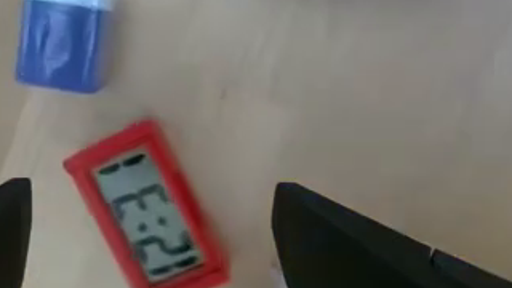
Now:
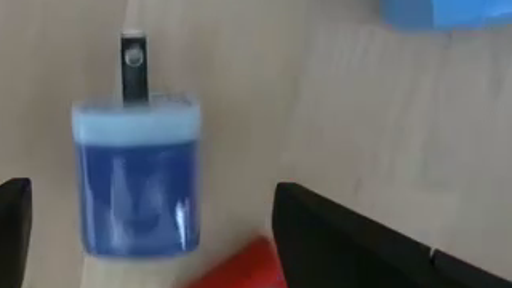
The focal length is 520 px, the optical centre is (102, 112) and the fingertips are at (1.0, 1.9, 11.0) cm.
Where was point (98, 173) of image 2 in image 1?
[35, 18]
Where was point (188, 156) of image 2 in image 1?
[99, 21]
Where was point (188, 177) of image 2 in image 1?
[96, 37]
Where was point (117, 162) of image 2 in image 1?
[49, 13]
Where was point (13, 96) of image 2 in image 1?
out of view
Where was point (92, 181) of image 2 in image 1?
[29, 24]
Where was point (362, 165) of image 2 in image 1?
[230, 74]
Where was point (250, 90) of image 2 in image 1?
[161, 3]
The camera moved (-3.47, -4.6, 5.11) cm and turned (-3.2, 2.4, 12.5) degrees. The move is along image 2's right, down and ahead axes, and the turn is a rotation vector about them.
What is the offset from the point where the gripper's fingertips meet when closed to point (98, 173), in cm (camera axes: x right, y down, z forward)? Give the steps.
Match in image 1: (35, 18)
Lens distortion: small
Corrected for the turn = (35, 18) rotated by (3.2, -2.4, -12.5) degrees = (-10, 7)
Parallax in y = 7 - 173 = -166 px
Pixels from centre = 7 - 112 = -105 px
Depth = (focal length * move down - pixels from centre * move ahead) / parallax = (520 * (-4.6) - (-105) * 5.11) / (-166) = (-2392 - (-536.55)) / (-166) = -1855.45 / (-166) = 11.2 cm
Right of the camera = (x - centre x) * depth / focal length = (98 - 102) * 11.2 / 520 = -0.1 cm
Down from the camera = (y - centre y) * depth / focal length = (173 - 112) * 11.2 / 520 = 1.3 cm
From the fingertips = (right, down, depth) - fingertips = (-0.1, 1.3, 11.2) - (1.0, 1.9, 11.0) = (-1.1, -0.6, 0.2) cm
Between the fingers? yes
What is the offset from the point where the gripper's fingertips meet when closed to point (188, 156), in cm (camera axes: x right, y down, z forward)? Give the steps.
Match in image 1: (99, 21)
Lens distortion: small
Corrected for the turn = (99, 21) rotated by (3.2, -2.4, -12.5) degrees = (54, -4)
Parallax in y = -4 - 156 = -160 px
Pixels from centre = -4 - 112 = -116 px
Depth = (focal length * move down - pixels from centre * move ahead) / parallax = (520 * (-4.6) - (-116) * 5.11) / (-160) = (-2392 - (-592.76)) / (-160) = -1799.24 / (-160) = 11.2 cm
Right of the camera = (x - centre x) * depth / focal length = (188 - 102) * 11.2 / 520 = 1.9 cm
Down from the camera = (y - centre y) * depth / focal length = (156 - 112) * 11.2 / 520 = 0.9 cm
From the fingertips = (right, down, depth) - fingertips = (1.9, 0.9, 11.2) - (1.0, 1.9, 11.0) = (0.9, -1.0, 0.2) cm
Between the fingers? maybe
